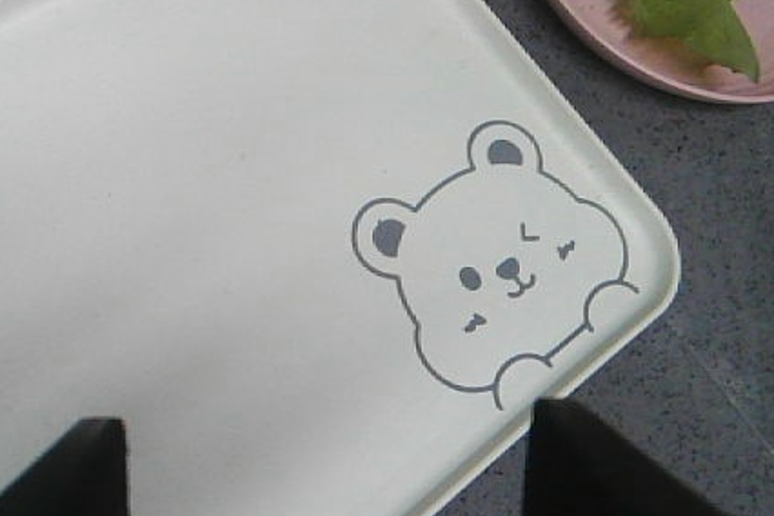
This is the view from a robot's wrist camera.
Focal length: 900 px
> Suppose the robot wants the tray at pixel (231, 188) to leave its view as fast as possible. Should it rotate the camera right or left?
right
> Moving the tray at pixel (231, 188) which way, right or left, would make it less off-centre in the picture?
right
